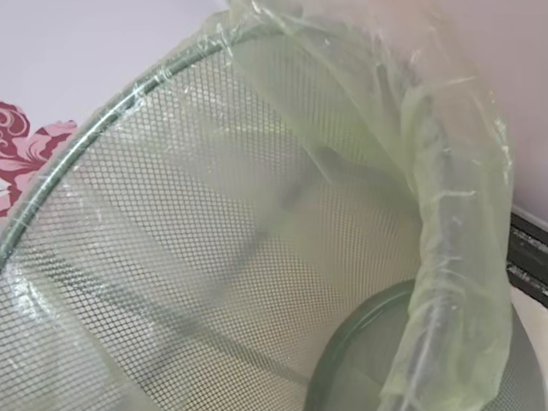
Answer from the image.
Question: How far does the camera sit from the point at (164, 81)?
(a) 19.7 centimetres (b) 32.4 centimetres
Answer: (b)

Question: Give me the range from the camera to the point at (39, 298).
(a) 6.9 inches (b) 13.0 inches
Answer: (b)

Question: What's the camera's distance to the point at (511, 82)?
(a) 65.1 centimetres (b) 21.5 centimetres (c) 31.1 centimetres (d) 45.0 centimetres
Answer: (c)

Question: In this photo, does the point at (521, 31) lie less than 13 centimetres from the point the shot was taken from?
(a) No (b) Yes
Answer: (a)

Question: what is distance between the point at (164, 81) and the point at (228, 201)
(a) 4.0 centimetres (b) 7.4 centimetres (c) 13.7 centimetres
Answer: (b)

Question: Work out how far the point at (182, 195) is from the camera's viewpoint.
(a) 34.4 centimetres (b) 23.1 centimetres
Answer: (a)

